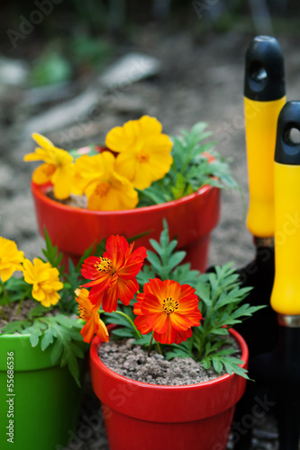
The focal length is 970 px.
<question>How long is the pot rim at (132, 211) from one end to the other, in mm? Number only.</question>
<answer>153</answer>
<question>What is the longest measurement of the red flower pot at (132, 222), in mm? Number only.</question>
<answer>142</answer>
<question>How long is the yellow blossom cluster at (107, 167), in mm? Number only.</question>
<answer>109</answer>
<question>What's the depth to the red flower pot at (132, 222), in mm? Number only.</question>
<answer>754</answer>
